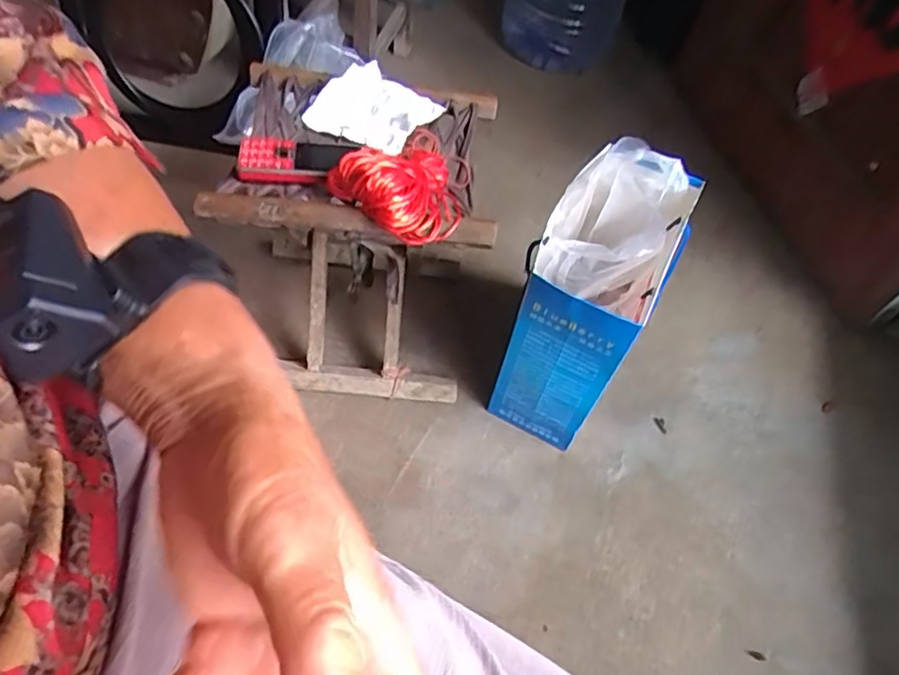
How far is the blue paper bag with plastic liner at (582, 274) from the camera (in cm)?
74.7
